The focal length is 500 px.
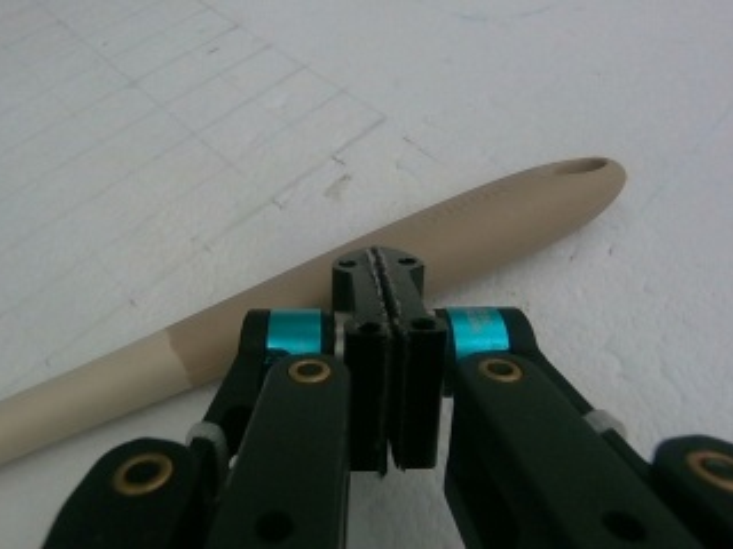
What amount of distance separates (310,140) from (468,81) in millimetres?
58

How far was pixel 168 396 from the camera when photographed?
8.7 centimetres

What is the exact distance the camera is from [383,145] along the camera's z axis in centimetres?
15.2

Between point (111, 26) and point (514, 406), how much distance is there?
20.8 cm

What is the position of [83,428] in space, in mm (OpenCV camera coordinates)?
(-53, 29, 89)

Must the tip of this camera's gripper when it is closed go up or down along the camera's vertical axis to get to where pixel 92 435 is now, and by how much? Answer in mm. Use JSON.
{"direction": "down", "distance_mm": 27}

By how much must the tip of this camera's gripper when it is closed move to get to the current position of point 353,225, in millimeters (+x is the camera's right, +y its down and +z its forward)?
(-2, -20, 22)

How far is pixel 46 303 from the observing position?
0.119 metres

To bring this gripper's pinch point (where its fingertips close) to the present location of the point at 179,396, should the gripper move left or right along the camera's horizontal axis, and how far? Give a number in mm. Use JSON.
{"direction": "left", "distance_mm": 34}

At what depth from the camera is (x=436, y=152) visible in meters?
0.150

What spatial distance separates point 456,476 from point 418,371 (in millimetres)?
16

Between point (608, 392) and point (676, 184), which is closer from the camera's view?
point (608, 392)

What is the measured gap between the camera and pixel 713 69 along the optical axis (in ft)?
0.568

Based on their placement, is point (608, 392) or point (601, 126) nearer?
point (608, 392)

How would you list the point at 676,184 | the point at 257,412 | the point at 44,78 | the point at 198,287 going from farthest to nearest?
the point at 44,78, the point at 676,184, the point at 198,287, the point at 257,412

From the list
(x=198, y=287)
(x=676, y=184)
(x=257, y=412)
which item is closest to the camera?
(x=257, y=412)

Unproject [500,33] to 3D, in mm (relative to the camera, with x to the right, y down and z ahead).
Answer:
(48, -87, 184)

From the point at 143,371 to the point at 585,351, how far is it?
94 mm

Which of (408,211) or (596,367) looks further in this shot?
(408,211)

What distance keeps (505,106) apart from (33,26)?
186 mm

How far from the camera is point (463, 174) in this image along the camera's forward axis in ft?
0.477

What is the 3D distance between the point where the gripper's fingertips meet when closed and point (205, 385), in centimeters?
3.9

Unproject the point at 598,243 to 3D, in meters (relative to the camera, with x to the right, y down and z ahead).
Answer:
(0.059, -0.008, 0.133)

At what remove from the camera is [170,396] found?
0.287 ft

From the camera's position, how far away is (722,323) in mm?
121

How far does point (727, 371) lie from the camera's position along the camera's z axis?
0.115m
